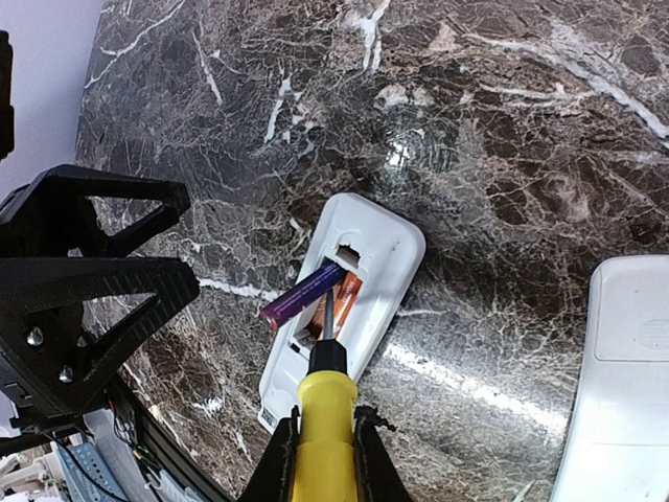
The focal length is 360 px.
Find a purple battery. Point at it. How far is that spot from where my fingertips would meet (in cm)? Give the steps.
Where the fingertips would meet: pixel (325, 433), depth ~ 9.4 cm
Purple battery: pixel (330, 274), depth ~ 15.2 cm
Forward = object depth - fingertip depth = 15.2 - 9.4 = 5.8 cm
Right of the fingertips ~ 0.2 cm
Down from the fingertips ~ -4.2 cm
Straight-line distance = sqrt(forward**2 + right**2 + down**2) = sqrt(5.8**2 + 0.2**2 + (-4.2)**2) = 7.2 cm
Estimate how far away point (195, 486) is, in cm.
30.7
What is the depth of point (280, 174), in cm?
19.3
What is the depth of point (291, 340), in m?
0.172
